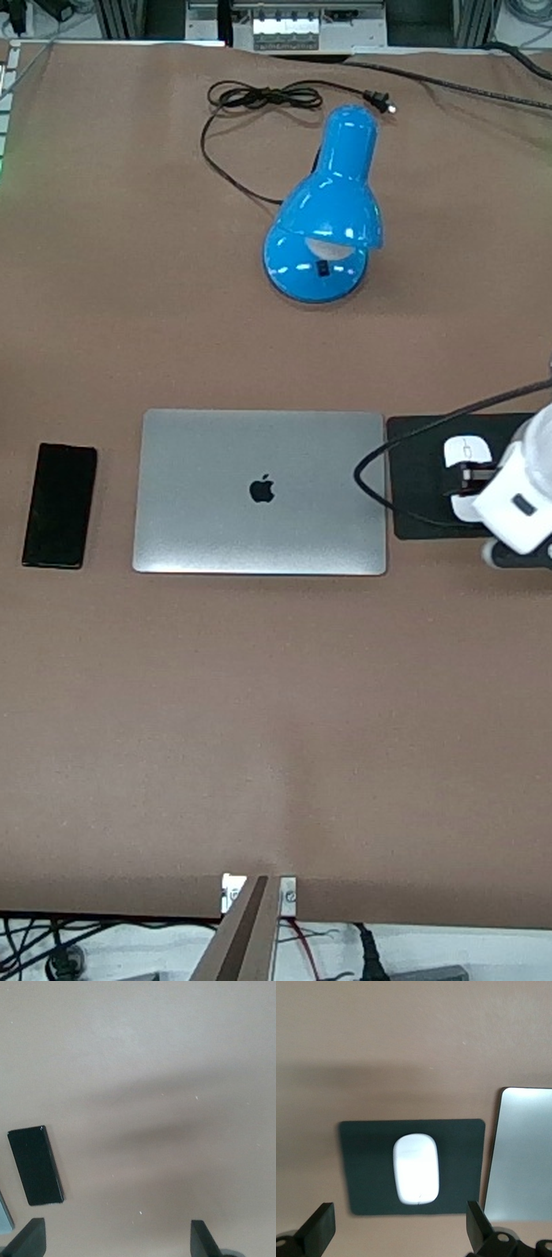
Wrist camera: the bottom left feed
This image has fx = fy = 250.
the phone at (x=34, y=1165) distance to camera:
473 millimeters
